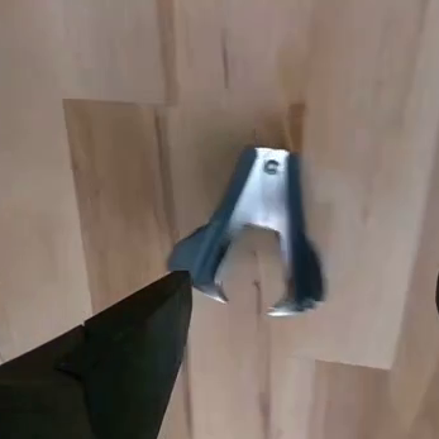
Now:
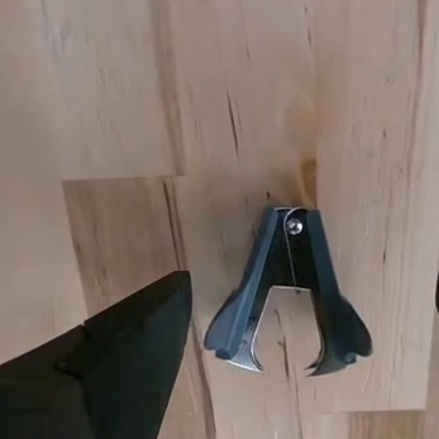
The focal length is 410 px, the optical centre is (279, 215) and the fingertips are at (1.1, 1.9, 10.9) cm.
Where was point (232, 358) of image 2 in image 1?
[198, 287]
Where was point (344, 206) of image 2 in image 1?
[328, 152]
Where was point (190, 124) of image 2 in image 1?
[183, 55]
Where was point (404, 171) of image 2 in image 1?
[393, 124]
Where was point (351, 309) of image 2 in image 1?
[315, 253]
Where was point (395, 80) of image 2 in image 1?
[393, 28]
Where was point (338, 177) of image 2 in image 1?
[325, 124]
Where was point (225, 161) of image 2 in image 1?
[214, 96]
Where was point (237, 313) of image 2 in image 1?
[204, 245]
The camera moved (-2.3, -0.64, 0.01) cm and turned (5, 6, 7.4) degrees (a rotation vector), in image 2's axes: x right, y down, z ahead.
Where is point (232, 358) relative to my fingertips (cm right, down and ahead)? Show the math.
Match in image 1: (198, 287)
Lens distortion: small
With the camera's turn undone = (198, 287) rotated by (-5, -6, -7.4) degrees = (163, 340)
Disparity in x = 163 - 232 = -69 px
Pixels from centre = 163 - 279 = -116 px
Depth = (focal length · move right - pixels from centre · move ahead) / disparity = (410 · (-2.3) - (-116) · 0.01) / (-69) = (-943 - (-1.16)) / (-69) = -941.84 / (-69) = 13.6 cm
Right of the camera = (x - centre x) · depth / focal length = (232 - 279) · 13.6 / 410 = -1.6 cm
Down from the camera = (y - centre y) · depth / focal length = (358 - 215) · 13.6 / 410 = 4.7 cm
From the fingertips = (right, down, depth) - fingertips = (-1.6, 4.7, 13.6) - (1.1, 1.9, 10.9) = (-2.7, 2.8, 2.7) cm
Would closing now pinch that exact spot? no
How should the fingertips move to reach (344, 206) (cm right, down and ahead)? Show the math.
Match in image 1: (328, 152)
Lens distortion: small
With the camera's turn undone = (328, 152) rotated by (-5, -6, -7.4) degrees = (279, 186)
Disparity in x = 279 - 344 = -65 px
Pixels from centre = 279 - 279 = 0 px
Depth = (focal length · move right - pixels from centre · move ahead) / disparity = (410 · (-2.3) - 0 · 0.01) / (-65) = (-943 - 0) / (-65) = -943 / (-65) = 14.5 cm
Right of the camera = (x - centre x) · depth / focal length = (344 - 279) · 14.5 / 410 = 2.3 cm
Down from the camera = (y - centre y) · depth / focal length = (206 - 215) · 14.5 / 410 = -0.3 cm
From the fingertips = (right, down, depth) - fingertips = (2.3, -0.3, 14.5) - (1.1, 1.9, 10.9) = (1.2, -2.2, 3.6) cm
Would closing now pinch that exact spot? no
